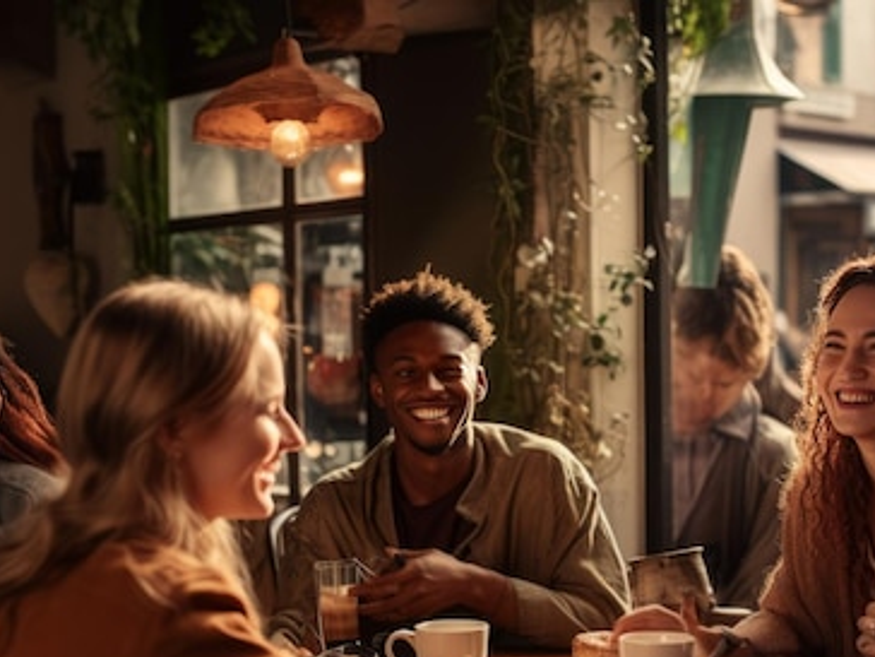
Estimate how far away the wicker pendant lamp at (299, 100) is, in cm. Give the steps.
Edges: (193, 135), (382, 117)
Actual size: about 39.3 cm
Size in pixels = sqrt((382 - 193)^2 + (135 - 117)^2) = 190 px
Focal length: about 1790 px
Distance = focal length * actual size / size in pixels = 1790 * 39.3 / 190 = 370.2 cm
